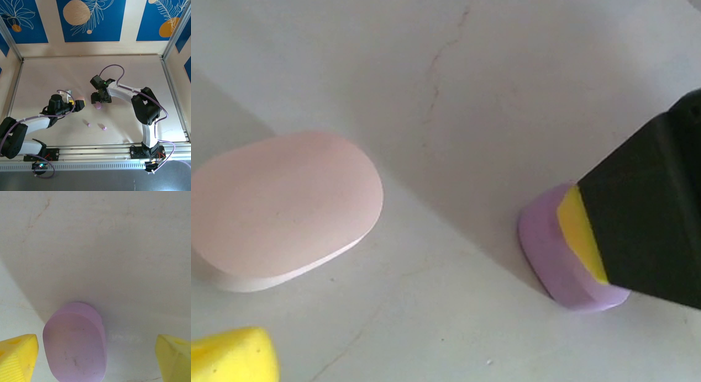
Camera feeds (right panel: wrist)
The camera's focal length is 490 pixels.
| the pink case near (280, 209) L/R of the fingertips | left |
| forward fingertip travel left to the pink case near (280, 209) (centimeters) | 4.9 |
